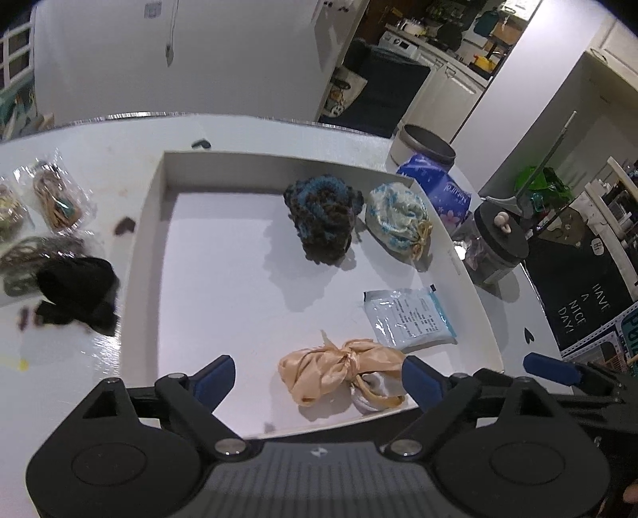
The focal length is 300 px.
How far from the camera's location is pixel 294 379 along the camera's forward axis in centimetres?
21.4

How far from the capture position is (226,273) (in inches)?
10.48

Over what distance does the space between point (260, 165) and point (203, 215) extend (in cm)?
8.5

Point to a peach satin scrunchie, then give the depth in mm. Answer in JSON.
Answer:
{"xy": [339, 369], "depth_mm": 215}

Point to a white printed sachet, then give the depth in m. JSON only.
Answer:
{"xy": [409, 319], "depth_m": 0.291}

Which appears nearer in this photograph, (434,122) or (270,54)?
(270,54)

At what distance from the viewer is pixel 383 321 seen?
284 millimetres

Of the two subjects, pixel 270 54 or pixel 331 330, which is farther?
pixel 270 54

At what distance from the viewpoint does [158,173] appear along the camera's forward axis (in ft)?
0.82

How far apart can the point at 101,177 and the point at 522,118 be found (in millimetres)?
1799

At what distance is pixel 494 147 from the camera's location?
4.429 feet

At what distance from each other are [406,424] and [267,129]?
0.45 meters

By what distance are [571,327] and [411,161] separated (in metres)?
1.33

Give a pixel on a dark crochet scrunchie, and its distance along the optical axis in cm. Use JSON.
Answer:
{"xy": [323, 223], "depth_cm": 27.8}

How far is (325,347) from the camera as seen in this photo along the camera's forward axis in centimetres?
22.6

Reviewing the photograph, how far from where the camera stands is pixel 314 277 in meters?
0.29

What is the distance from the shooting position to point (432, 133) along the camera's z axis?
0.49 meters

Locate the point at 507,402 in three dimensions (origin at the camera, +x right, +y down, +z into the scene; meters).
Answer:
(0.057, 0.034, 0.073)

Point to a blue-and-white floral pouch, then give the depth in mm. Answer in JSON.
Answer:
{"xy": [399, 219], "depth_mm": 329}

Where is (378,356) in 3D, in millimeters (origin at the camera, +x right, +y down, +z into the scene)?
(48, 52, 227)

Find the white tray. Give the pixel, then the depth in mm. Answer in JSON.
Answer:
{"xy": [148, 247], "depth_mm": 233}

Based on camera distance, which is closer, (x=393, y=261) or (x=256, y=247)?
(x=256, y=247)
